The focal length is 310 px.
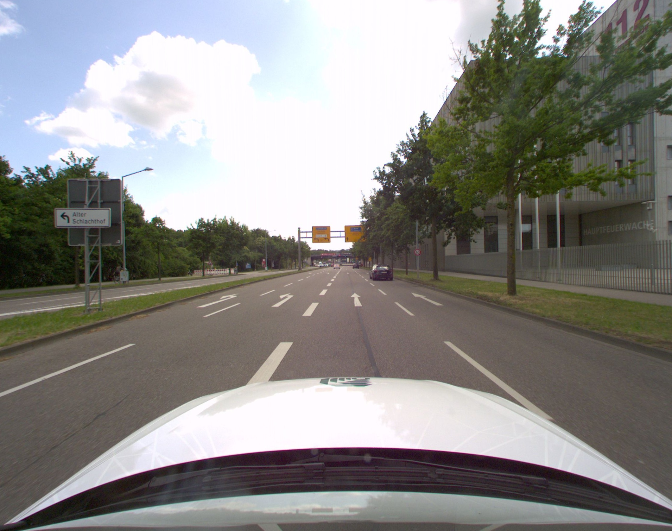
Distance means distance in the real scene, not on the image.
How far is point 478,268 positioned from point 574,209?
16386 mm

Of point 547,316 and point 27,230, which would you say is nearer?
point 547,316

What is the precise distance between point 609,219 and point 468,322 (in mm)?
41083

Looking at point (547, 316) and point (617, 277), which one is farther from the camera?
point (617, 277)

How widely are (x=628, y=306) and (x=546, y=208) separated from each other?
29789mm

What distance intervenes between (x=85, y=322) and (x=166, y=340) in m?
2.75

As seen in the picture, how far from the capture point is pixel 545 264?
2001cm

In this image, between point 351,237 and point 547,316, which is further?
point 351,237

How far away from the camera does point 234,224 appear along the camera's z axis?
52.3m

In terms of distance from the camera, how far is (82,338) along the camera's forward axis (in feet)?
21.0

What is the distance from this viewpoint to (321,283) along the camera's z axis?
23375 mm

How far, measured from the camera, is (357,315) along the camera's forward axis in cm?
889

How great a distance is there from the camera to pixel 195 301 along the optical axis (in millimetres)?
12619

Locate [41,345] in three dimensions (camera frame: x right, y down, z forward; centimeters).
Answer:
(-544, 146, 580)

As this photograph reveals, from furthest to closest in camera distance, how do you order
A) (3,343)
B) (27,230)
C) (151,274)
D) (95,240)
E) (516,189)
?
(151,274)
(95,240)
(27,230)
(516,189)
(3,343)

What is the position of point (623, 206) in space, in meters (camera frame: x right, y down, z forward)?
(32.35, -6.53, 33.94)

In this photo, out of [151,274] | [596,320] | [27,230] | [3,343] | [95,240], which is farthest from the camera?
[151,274]

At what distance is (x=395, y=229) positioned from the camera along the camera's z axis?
32.8 m

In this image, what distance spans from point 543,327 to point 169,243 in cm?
3642

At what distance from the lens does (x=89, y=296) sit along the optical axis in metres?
17.0

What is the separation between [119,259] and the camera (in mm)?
32859

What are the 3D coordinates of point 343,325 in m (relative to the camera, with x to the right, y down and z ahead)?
(0.18, 1.43, 7.42)

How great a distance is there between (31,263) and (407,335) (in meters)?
31.6
